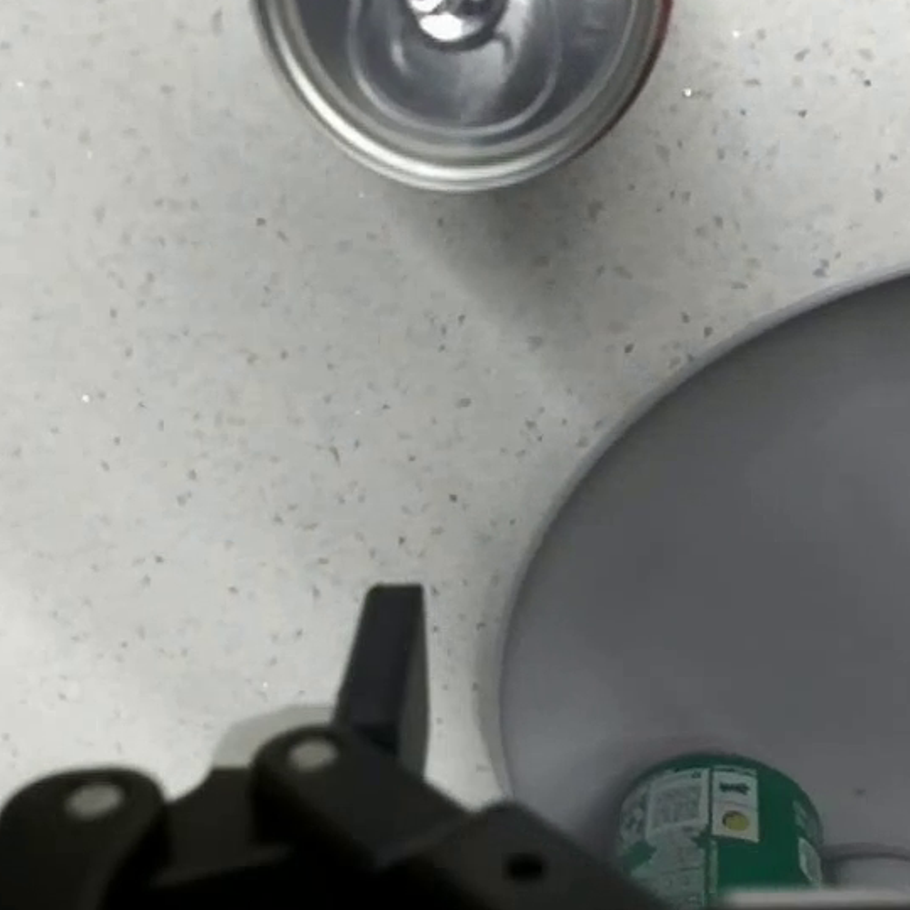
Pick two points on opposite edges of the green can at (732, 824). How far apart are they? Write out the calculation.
Actual size ~ 5.5 cm
Edge pixels: (615, 845), (816, 810)
Size in pixels = sqrt((816 - 615)**2 + (845 - 810)**2) = 204 px
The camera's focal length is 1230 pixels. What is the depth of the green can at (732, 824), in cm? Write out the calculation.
Distance from the camera = focal length * actual size / size in pixels = 1230 * 5.5 / 204 = 33.2 cm
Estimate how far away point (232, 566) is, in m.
0.33
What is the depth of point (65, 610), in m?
0.35
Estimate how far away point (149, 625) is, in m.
0.35
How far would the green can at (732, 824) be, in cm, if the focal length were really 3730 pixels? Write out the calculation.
Distance from the camera = focal length * actual size / size in pixels = 3730 * 5.5 / 204 = 100.6 cm
